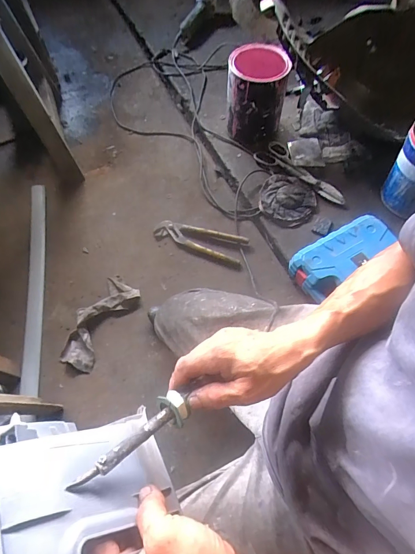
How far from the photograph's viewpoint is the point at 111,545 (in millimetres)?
257

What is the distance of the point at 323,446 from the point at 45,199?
0.890m

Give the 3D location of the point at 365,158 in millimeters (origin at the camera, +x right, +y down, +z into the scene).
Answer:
(449, -336, 976)

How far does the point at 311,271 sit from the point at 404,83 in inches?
24.83

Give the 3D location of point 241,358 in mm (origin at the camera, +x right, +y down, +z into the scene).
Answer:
(31, 75, 316)

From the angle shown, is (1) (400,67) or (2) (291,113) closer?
(1) (400,67)

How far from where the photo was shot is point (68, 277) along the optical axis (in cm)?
83.6

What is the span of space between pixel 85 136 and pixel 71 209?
0.290 metres

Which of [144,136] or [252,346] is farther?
[144,136]

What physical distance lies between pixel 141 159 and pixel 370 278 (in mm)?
822

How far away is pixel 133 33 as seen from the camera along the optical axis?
130.8 centimetres

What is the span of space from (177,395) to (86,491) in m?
0.105

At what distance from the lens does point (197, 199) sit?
3.094 feet

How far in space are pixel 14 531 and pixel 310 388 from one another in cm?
31.5

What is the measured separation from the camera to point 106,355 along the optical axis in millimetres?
753

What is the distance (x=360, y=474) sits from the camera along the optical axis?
12.47 inches

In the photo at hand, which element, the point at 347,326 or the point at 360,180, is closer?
the point at 347,326

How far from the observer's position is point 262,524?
390 millimetres

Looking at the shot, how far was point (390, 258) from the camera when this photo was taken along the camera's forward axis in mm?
404

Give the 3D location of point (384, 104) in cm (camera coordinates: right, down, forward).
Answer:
(49.6, -48.1, 96.1)

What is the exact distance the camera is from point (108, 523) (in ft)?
0.860

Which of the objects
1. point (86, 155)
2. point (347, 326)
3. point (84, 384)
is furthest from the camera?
point (86, 155)

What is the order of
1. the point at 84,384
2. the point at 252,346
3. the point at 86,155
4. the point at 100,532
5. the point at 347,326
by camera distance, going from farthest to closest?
1. the point at 86,155
2. the point at 84,384
3. the point at 347,326
4. the point at 252,346
5. the point at 100,532
